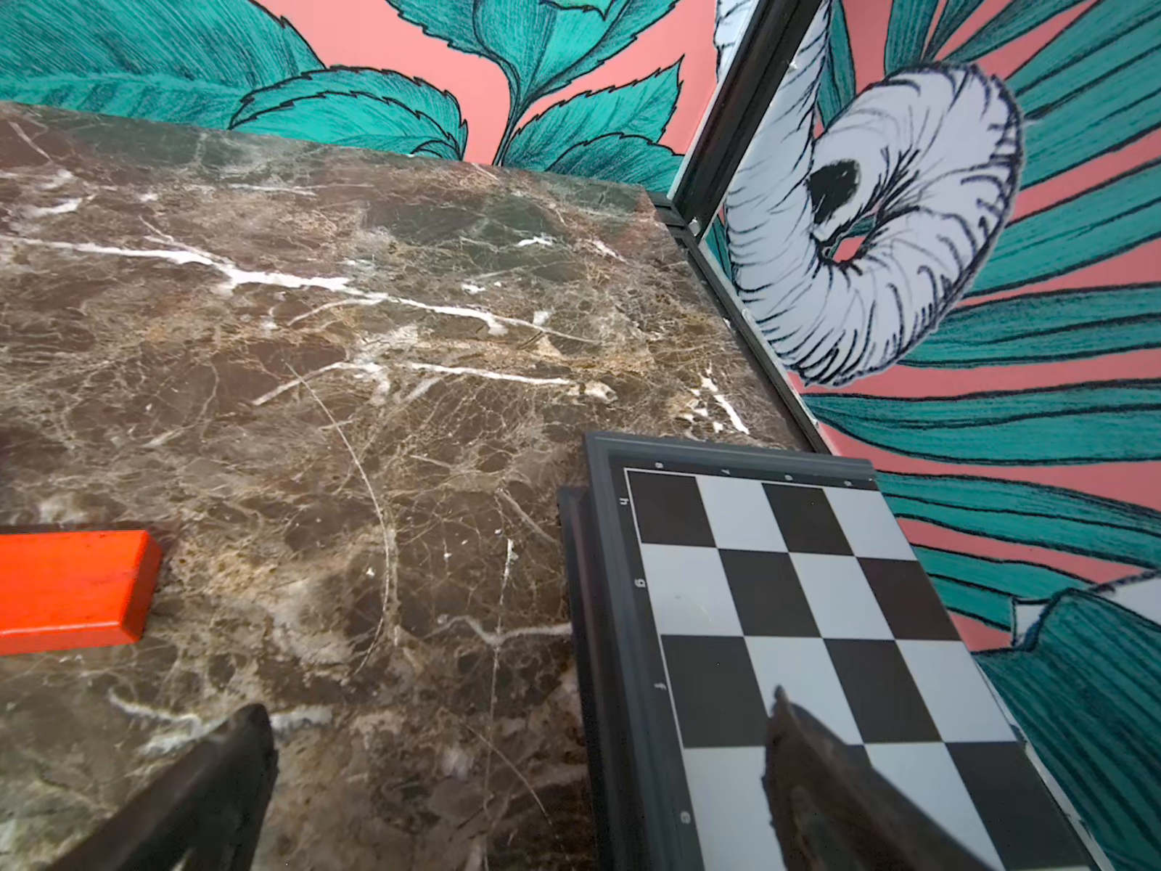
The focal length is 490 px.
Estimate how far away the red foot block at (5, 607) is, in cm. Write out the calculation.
Real span ~ 3.2 cm
Opposite edges: (1, 535), (8, 654)
Span in pixels = sqrt((8 - 1)**2 + (654 - 535)**2) = 119 px
Depth = focal length * real span / span in pixels = 490 * 3.2 / 119 = 13.2 cm
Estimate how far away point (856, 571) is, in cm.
17.5
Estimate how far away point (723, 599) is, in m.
0.157
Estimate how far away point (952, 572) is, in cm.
27.4
